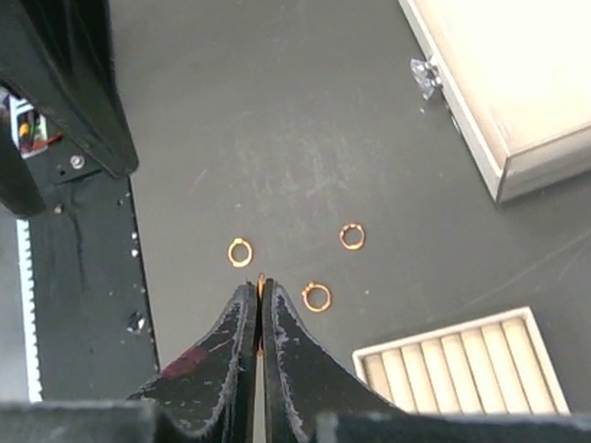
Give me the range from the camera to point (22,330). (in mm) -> Approx. 529mm
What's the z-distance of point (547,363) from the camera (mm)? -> Approx. 394mm
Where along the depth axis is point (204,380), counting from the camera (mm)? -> Approx. 85mm
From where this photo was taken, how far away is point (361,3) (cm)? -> Approx. 55.3cm
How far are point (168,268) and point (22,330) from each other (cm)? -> Approx. 15.8cm
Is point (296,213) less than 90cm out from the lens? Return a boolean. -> True
